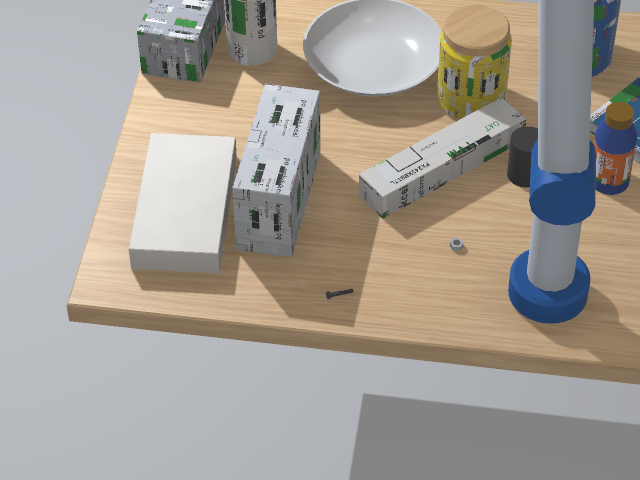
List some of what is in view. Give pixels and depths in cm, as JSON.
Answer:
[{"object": "bottle", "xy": [615, 149], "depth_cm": 196.8}, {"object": "cylinder", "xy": [521, 155], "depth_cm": 199.5}]

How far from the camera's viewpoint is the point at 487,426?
101.13 inches

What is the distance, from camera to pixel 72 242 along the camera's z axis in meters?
2.806

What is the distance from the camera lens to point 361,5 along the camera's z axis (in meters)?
2.193

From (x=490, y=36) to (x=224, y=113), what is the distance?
32.2 centimetres

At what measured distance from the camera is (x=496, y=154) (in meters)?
2.060

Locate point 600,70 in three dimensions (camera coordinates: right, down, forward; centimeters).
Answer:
(32.8, -19.8, 213.8)

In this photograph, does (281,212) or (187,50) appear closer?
(281,212)

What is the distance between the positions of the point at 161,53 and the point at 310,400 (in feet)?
2.215

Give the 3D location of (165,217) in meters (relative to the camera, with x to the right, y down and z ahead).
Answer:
(-0.166, -0.024, 1.960)

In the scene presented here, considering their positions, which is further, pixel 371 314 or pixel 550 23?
pixel 371 314

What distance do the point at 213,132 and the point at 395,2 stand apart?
284mm

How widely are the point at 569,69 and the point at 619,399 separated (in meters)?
1.038

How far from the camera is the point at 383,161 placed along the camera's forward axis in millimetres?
2008

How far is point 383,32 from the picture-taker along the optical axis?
219.2 cm

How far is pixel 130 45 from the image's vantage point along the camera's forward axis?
3.103m

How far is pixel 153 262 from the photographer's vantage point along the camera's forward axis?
1.944m
